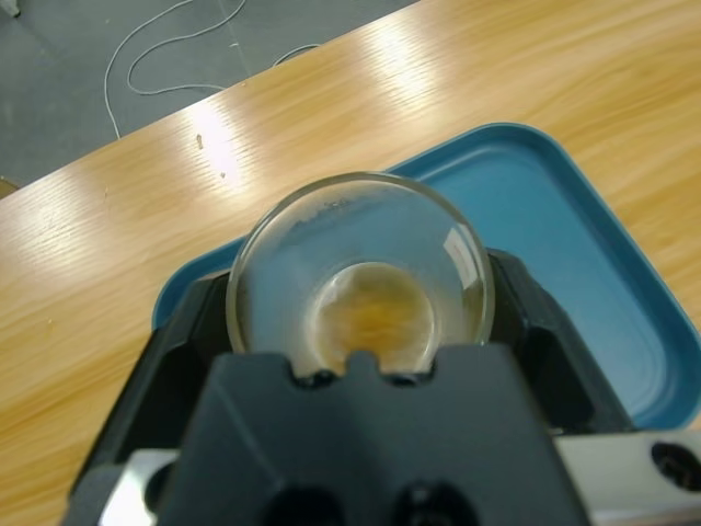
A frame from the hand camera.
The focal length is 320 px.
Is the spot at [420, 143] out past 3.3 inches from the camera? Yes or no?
yes
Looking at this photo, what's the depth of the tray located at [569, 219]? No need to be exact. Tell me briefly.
Around 7 inches.
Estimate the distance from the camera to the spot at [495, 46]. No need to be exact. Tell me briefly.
Roughly 8 inches from the viewpoint.
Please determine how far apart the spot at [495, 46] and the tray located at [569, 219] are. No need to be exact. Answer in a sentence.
They're about 5 inches apart.
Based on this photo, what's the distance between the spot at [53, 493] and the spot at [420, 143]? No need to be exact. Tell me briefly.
Approximately 11 inches.
